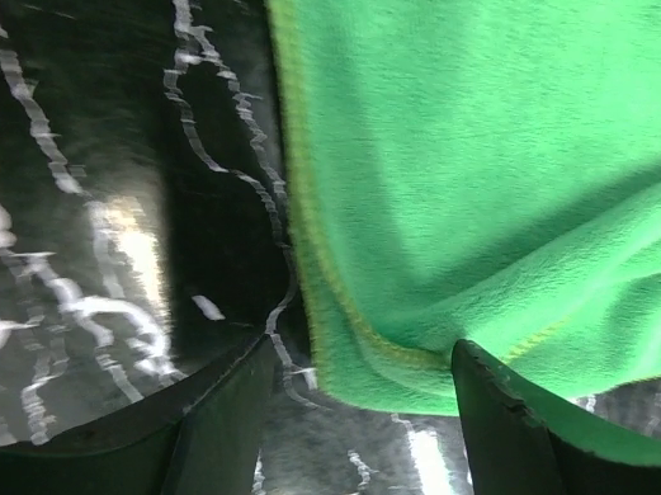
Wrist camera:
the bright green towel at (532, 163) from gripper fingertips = 7.8 cm
